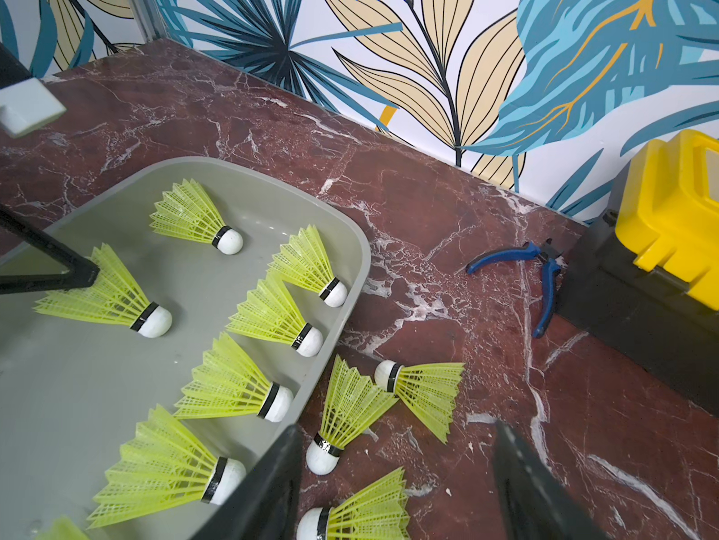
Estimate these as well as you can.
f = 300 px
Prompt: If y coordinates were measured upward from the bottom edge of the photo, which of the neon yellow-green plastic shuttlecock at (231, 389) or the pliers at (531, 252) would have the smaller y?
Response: the neon yellow-green plastic shuttlecock

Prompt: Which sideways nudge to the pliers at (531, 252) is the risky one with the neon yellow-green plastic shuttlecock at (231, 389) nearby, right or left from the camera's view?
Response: left

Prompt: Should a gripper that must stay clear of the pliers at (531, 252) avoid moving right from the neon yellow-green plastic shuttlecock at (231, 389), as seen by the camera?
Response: yes

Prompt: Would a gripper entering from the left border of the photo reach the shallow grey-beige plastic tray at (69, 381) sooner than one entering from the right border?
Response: yes

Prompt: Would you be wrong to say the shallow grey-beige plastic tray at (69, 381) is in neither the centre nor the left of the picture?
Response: yes

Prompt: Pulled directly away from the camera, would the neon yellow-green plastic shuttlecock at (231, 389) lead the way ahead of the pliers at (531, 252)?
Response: no

